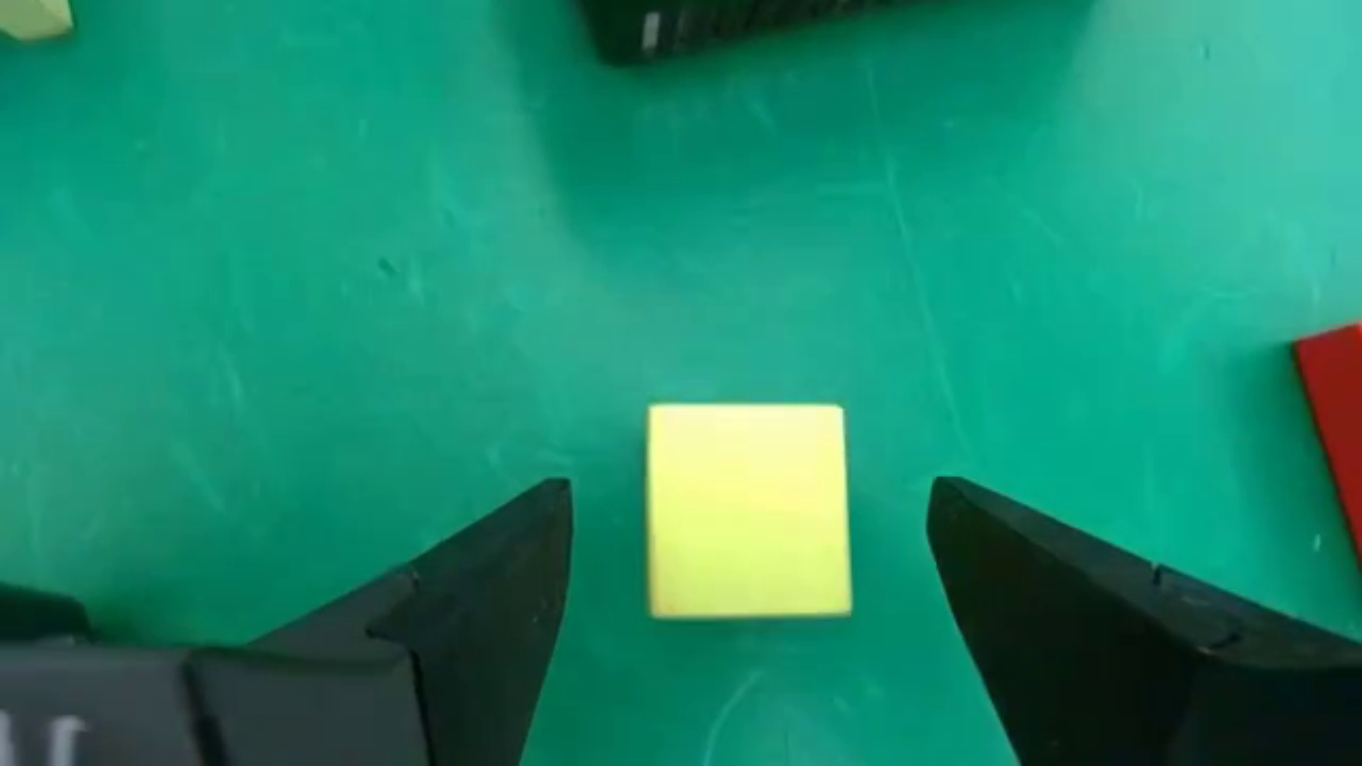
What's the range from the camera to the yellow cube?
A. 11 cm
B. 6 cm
A.
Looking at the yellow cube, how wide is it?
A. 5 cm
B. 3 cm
B.
